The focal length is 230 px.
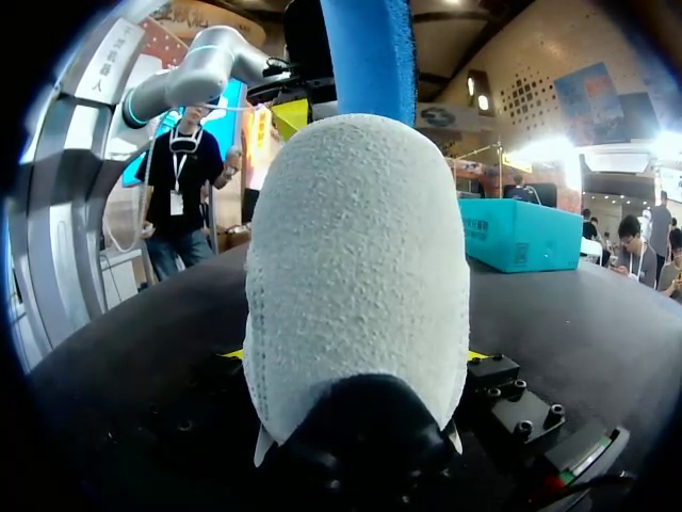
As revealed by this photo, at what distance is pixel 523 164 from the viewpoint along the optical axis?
159.30 inches

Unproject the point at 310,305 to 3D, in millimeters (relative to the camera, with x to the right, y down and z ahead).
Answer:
(-10, 10, 48)

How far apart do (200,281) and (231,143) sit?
4.206 feet

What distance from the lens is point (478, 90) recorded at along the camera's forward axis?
4.092 metres

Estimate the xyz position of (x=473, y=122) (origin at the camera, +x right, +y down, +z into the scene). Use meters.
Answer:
(3.170, -3.787, 4.581)

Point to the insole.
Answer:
[368,53]

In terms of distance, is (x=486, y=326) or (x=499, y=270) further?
(x=499, y=270)

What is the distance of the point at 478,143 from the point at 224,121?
594.8cm

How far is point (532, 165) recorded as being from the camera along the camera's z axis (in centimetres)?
392.8

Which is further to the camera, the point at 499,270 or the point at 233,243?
the point at 233,243

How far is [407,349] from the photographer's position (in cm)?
4.8

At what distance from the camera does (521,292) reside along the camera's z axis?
10.62 inches

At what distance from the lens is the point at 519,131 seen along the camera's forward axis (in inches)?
149.40

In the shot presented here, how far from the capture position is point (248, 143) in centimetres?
380.1

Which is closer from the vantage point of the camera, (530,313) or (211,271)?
(530,313)

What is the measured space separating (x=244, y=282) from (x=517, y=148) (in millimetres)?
6321

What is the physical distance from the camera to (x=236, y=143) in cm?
118.2

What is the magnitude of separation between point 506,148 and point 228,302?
251.56 inches
